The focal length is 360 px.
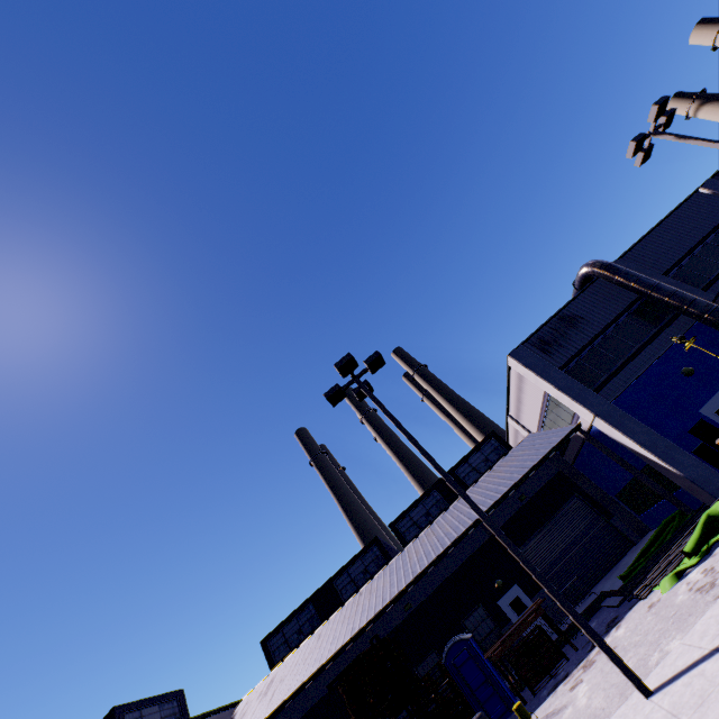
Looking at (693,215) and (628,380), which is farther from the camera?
(693,215)

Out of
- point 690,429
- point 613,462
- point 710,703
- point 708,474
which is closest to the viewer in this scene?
point 710,703

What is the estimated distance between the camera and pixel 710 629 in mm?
6742

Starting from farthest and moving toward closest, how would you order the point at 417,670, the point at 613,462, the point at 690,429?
the point at 417,670, the point at 613,462, the point at 690,429

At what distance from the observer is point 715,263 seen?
62.6ft

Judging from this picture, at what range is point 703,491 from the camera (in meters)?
14.0

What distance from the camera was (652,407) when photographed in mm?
16266

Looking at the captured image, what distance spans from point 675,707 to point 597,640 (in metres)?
1.49

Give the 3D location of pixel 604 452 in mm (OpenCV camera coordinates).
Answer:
(11682, 4411, 17109)

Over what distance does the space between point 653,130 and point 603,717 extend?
19.1m

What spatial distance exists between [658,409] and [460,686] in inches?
573

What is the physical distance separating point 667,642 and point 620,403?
35.7ft

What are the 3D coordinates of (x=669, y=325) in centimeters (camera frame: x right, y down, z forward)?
(1550, -172, 1800)

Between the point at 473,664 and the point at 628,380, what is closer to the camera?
the point at 473,664

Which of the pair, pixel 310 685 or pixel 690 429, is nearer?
pixel 690 429

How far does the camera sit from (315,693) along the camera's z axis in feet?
67.2

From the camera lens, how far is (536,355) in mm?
19141

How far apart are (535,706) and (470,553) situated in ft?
30.7

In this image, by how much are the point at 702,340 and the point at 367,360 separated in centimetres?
1673

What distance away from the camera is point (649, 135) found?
47.1ft

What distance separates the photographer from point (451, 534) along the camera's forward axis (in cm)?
1823

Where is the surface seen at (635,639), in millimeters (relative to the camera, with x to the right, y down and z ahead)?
(7624, 7748, 9938)

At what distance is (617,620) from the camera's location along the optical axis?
42.0 feet
